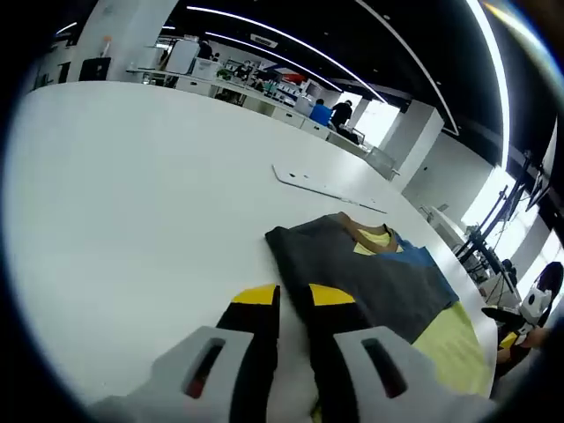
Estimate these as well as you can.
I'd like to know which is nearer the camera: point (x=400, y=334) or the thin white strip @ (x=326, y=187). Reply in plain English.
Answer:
Point (x=400, y=334) is closer to the camera.
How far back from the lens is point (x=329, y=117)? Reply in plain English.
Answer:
Its depth is about 2.32 m.
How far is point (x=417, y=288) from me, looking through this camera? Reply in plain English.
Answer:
It's about 0.19 m away.
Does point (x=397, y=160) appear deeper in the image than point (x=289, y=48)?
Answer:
no
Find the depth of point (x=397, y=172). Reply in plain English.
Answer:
Maybe 3.21 m.
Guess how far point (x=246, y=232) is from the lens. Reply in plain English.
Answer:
Roughly 0.16 m from the viewpoint.
